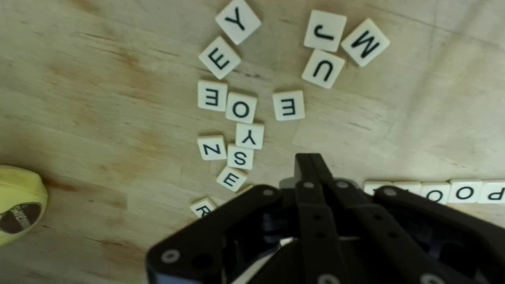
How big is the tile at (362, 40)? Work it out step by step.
True size ≈ 1.9 cm
Edges: (353, 30), (376, 55)
Size in pixels = sqrt((376 - 353)^2 + (55 - 30)^2) = 34 px
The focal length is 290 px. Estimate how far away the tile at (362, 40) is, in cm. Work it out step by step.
Depth = focal length * true size / size in pixels = 290 * 1.9 / 34 = 16.2 cm
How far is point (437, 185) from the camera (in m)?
0.199
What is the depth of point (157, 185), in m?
0.237
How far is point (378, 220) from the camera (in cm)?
9.6
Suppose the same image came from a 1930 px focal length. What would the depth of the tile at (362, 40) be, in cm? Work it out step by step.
Depth = focal length * true size / size in pixels = 1930 * 1.9 / 34 = 107.9 cm
